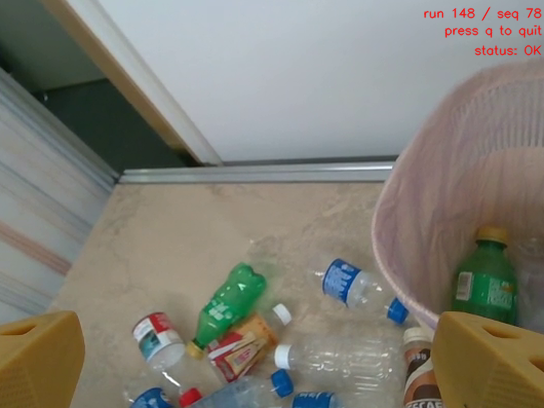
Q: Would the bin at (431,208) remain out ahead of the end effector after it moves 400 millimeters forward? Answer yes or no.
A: No.
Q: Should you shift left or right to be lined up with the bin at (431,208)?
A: right
